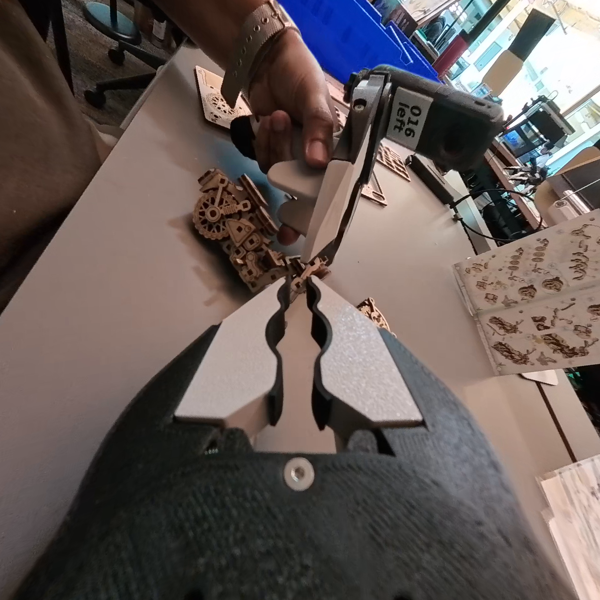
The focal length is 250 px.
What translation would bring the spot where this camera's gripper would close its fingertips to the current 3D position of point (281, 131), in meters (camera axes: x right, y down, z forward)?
(-0.014, -0.111, 0.035)

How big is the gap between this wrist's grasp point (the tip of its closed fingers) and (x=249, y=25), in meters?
0.20

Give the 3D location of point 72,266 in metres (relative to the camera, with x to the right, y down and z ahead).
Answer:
(-0.117, -0.017, 0.129)

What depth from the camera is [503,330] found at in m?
0.34

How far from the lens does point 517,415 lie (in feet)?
1.02

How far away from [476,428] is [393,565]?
3.8 centimetres

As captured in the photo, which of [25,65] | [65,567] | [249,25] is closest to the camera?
[65,567]

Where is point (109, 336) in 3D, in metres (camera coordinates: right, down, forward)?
(-0.094, 0.018, 0.124)

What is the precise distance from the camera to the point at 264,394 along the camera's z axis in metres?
0.07

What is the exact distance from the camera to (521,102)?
369.0 cm

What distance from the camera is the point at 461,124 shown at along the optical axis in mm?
184

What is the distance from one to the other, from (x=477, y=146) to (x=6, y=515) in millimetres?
315

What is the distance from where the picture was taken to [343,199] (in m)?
0.15

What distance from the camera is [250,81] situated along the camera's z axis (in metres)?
0.21

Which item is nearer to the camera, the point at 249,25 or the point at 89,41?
the point at 249,25

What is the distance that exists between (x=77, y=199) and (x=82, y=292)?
2.70 inches

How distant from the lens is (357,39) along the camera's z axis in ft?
1.58

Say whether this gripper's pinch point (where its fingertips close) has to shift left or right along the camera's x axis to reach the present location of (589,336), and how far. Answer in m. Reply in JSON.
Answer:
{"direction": "right", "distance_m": 0.330}

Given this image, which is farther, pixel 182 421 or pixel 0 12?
pixel 0 12

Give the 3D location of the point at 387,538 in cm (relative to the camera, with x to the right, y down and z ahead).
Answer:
(1.5, 4.0, 4.2)

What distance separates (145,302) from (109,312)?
17 millimetres

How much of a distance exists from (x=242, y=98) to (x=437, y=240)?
0.36 metres

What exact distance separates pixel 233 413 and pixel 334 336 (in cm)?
4.2

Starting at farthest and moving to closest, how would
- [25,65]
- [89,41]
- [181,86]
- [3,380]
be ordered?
[89,41] > [181,86] > [25,65] > [3,380]

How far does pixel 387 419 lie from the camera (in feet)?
0.21

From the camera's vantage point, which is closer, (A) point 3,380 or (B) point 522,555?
(B) point 522,555

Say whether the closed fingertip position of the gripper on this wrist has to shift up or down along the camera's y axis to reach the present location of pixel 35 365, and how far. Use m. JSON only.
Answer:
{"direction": "down", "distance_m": 0.042}
